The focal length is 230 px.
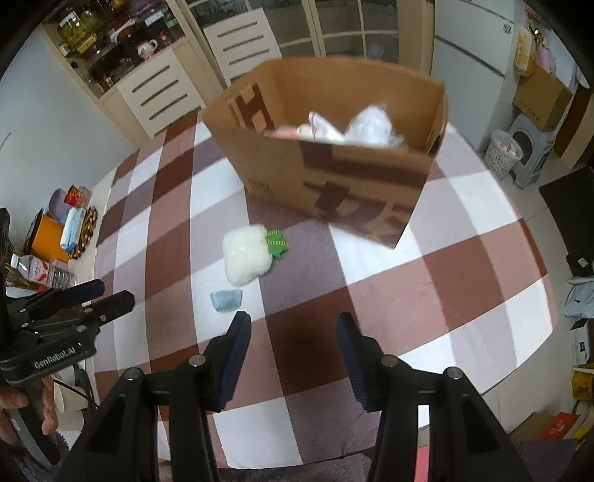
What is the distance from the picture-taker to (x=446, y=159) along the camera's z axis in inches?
11.47

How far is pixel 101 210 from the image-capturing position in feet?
1.538

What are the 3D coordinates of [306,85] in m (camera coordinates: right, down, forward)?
(0.019, -0.229, 0.242)

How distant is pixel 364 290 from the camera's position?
257 mm

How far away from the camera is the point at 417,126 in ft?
0.713

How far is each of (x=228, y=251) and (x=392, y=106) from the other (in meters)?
0.275

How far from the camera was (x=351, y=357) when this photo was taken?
89 millimetres

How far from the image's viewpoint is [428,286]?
239 millimetres

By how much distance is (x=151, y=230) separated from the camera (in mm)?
374

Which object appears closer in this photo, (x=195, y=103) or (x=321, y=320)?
(x=321, y=320)

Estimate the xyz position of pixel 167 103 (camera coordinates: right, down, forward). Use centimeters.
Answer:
(-65.1, -80.0, 85.7)

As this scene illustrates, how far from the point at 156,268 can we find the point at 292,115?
33.6 centimetres

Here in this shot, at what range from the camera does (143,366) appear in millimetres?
282

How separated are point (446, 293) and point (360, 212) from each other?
0.496 feet

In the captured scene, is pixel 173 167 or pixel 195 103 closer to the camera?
pixel 173 167

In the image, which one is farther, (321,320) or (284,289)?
(284,289)

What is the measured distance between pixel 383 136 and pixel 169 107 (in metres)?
1.209

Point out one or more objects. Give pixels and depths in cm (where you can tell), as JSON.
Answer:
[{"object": "fridge", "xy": [471, 52]}, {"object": "small blue-grey packet", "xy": [226, 300], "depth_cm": 26.1}, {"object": "green tuft", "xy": [276, 244], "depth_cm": 28.1}, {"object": "cabinet", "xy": [159, 89], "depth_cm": 77.6}, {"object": "table", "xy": [464, 259], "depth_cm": 23.7}, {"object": "brown cardboard box", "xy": [334, 178], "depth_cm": 18.1}]
